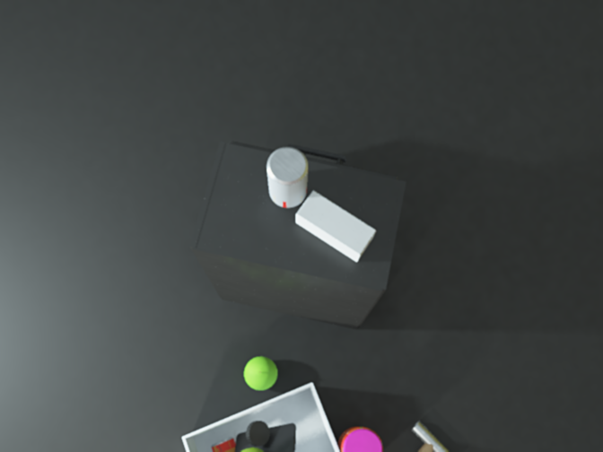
1. need distance the block at [335, 226] to the can at [287, 177]
Estimated: 0.12 meters.
2. depth check: the cap at [257, 433] vs the block at [335, 226], which is farther
The cap lies farther out.
3. From the camera, how far is the can at [287, 177]?
It's about 1.02 meters away.
4. What is the depth value of point [488, 422]?
The camera is 1.50 meters from point [488, 422].
